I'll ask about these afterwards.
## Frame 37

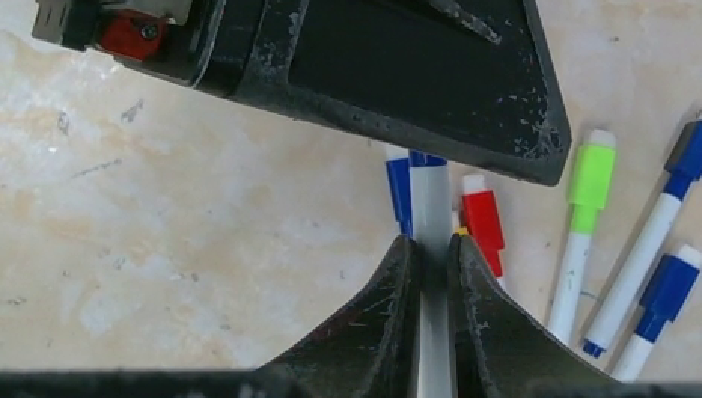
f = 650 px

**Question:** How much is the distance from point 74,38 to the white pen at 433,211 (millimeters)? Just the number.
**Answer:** 79

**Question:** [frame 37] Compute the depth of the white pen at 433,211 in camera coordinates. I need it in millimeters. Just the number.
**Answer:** 145

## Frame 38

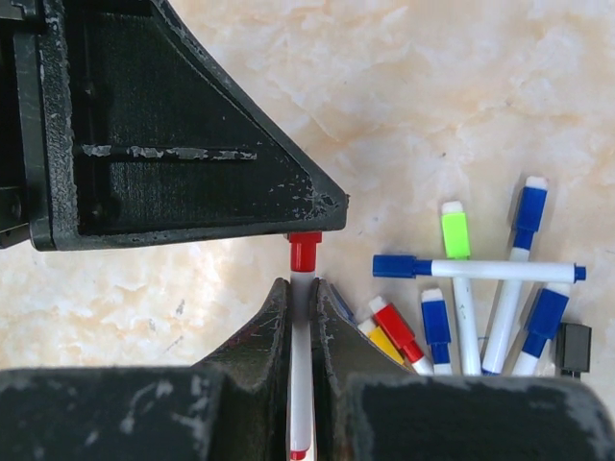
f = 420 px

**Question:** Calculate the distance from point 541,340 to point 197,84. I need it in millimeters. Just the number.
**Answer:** 198

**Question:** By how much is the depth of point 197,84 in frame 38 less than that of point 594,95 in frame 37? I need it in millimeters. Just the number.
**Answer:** 141

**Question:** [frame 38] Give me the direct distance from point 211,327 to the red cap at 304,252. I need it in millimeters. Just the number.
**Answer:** 159

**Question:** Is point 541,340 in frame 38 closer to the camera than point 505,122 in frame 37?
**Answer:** No.

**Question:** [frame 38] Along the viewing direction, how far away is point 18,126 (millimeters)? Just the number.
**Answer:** 96

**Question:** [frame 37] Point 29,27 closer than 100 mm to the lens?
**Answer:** No.

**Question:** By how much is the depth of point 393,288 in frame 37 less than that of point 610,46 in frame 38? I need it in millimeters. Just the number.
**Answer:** 115

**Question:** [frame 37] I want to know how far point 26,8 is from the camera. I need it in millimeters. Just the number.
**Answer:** 267

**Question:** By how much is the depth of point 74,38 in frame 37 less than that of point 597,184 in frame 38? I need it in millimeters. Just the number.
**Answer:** 121

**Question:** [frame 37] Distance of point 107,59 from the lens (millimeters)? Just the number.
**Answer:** 265

